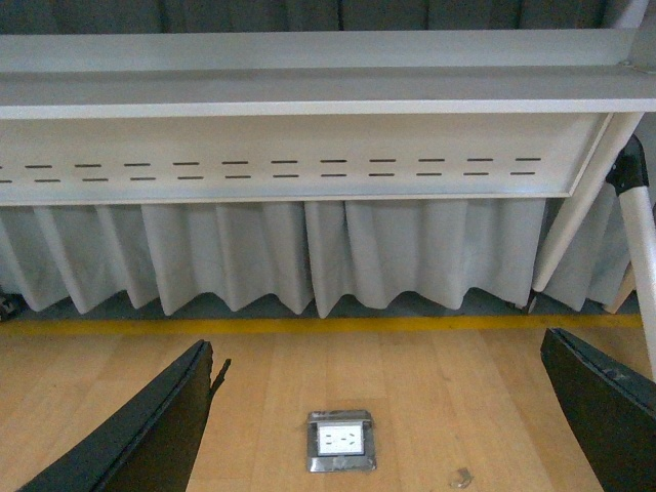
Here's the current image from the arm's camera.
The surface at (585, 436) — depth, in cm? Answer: Depth: 8.5 cm.
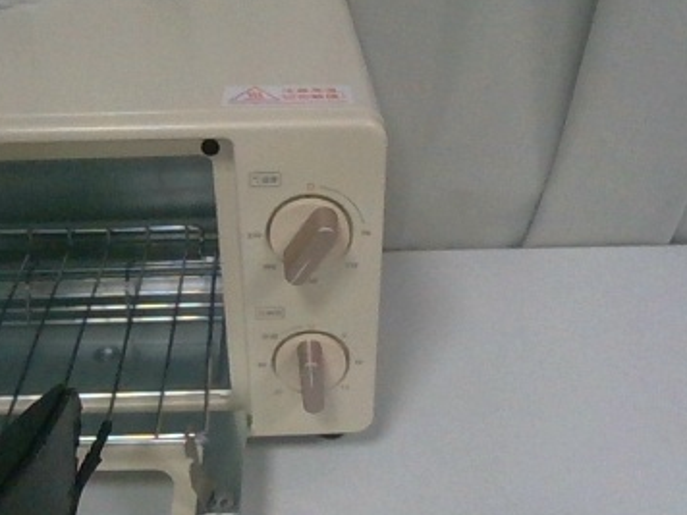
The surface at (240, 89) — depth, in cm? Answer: Depth: 33.2 cm.
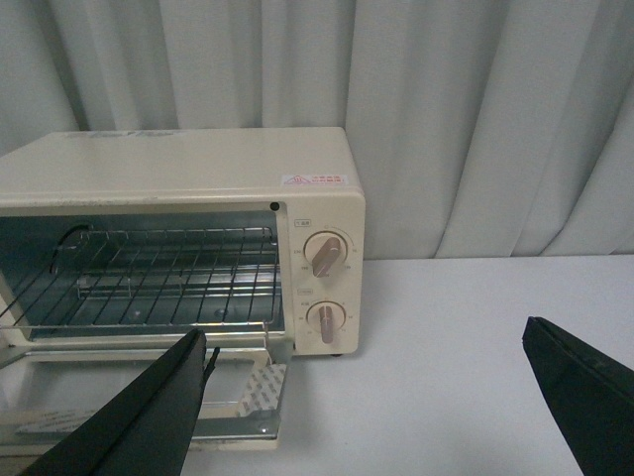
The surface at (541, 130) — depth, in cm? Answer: Depth: 45.0 cm.
